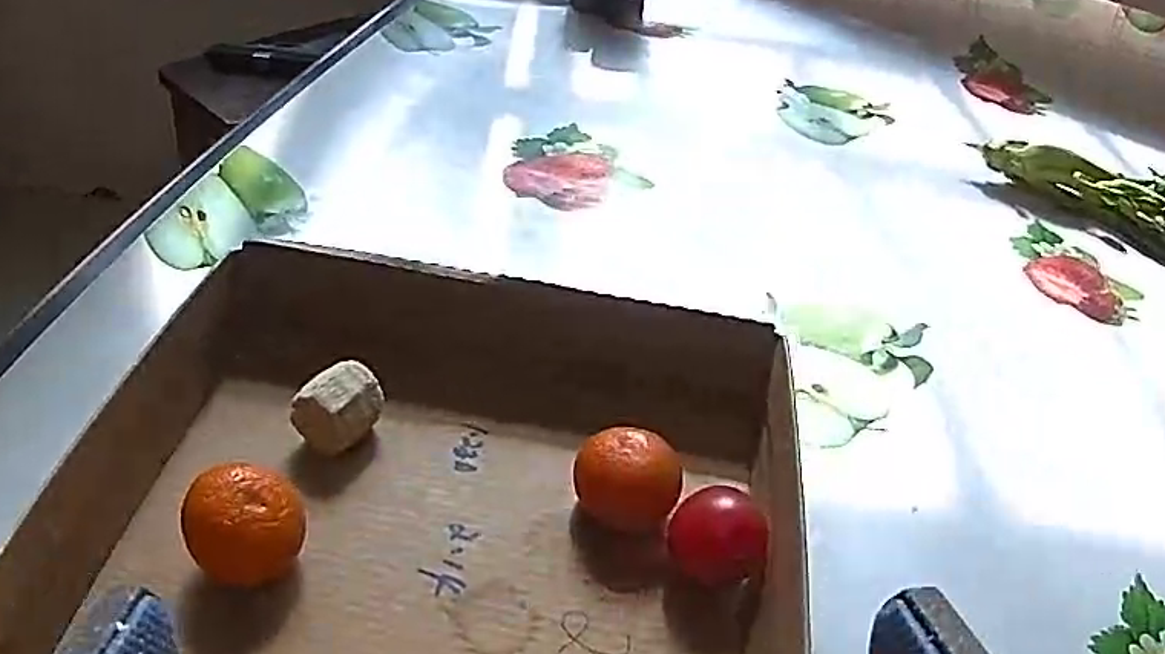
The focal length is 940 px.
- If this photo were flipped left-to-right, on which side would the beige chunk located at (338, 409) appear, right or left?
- Right
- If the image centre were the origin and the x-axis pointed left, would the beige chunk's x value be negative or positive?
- Positive
